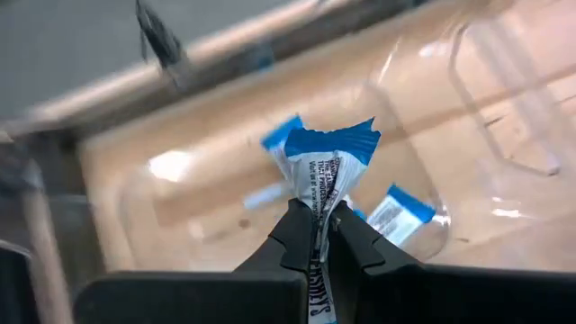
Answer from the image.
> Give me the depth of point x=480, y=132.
Point x=480, y=132 sits about 0.215 m away.
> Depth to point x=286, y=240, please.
Estimated at 0.072 m.
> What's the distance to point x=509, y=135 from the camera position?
Roughly 0.212 m.
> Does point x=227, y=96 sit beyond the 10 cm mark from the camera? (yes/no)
Yes.
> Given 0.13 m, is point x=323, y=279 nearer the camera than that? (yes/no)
Yes.
